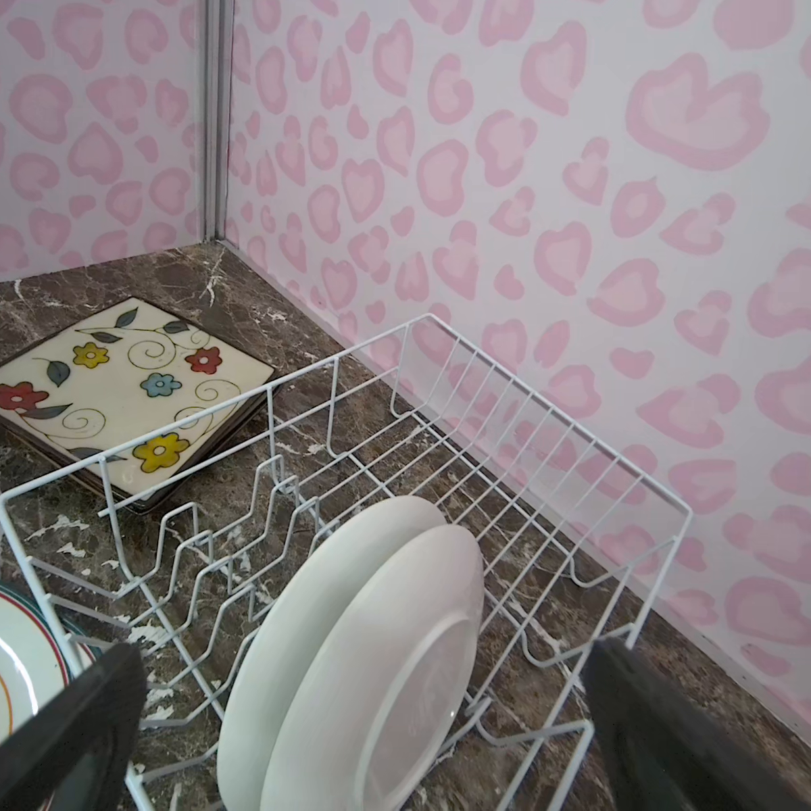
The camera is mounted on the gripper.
Operator: Give me the fingertip distance to the round white plate @ (337, 570). Reply in plain English.
Robot: The round white plate @ (337, 570) is located 13.8cm from the end effector's fingertips.
